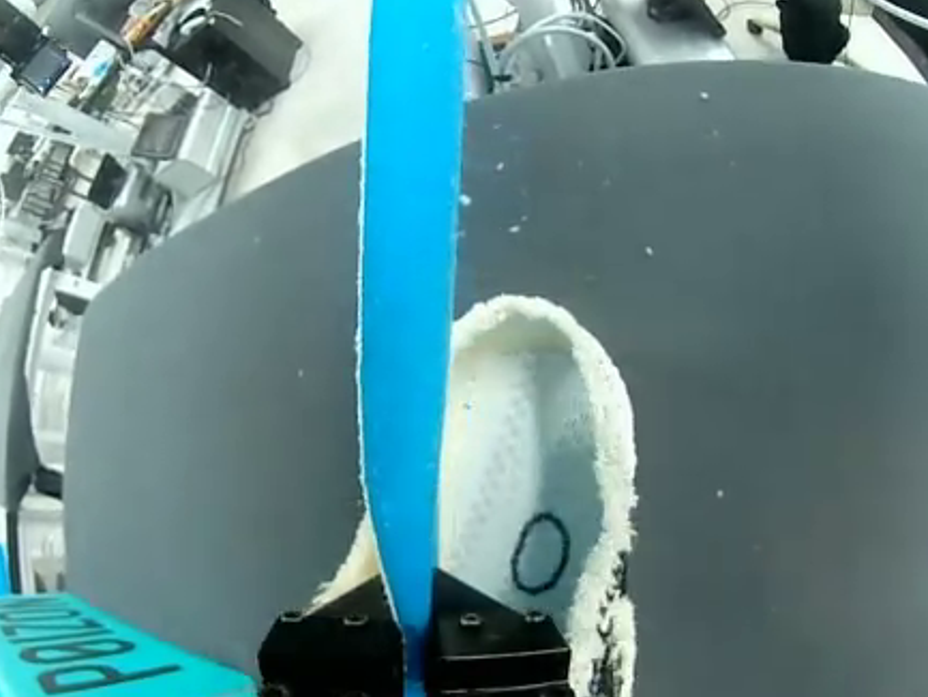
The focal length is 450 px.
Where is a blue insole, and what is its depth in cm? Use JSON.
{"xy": [412, 206], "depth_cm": 5.6}
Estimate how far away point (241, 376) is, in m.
0.28
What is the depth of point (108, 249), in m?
2.26
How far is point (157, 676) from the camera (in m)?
0.22
